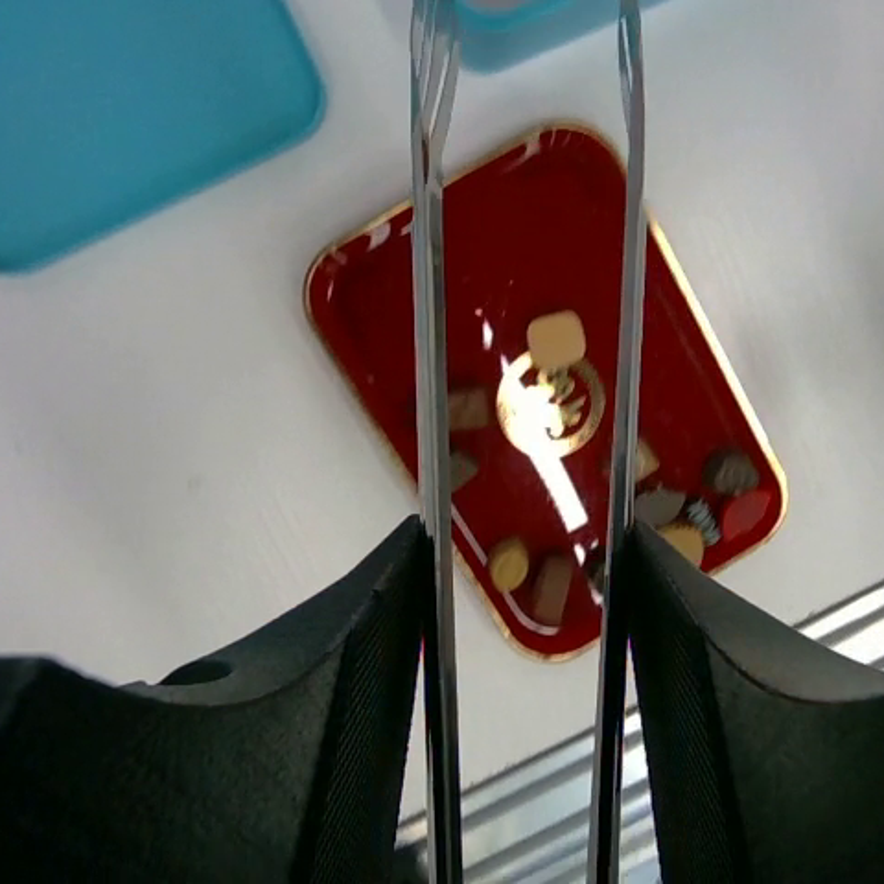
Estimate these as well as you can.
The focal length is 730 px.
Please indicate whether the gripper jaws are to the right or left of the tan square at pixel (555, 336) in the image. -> left
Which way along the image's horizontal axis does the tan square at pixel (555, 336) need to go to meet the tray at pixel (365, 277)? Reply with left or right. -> left
